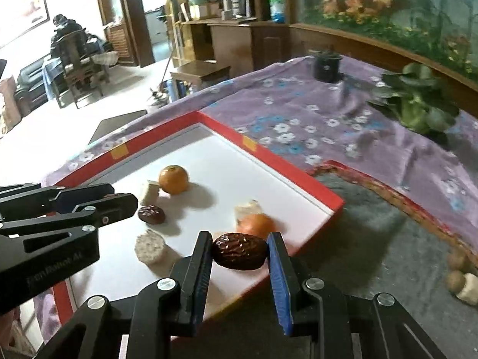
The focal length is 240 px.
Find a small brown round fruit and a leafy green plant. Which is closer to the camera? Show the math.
Small brown round fruit: pixel (172, 178), depth ≈ 24.2 cm
Leafy green plant: pixel (412, 98), depth ≈ 29.4 cm
Depths: 24.2 < 29.4
Closer to the camera: small brown round fruit
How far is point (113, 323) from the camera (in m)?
0.062
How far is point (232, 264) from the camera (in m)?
0.109
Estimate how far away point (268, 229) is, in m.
0.182
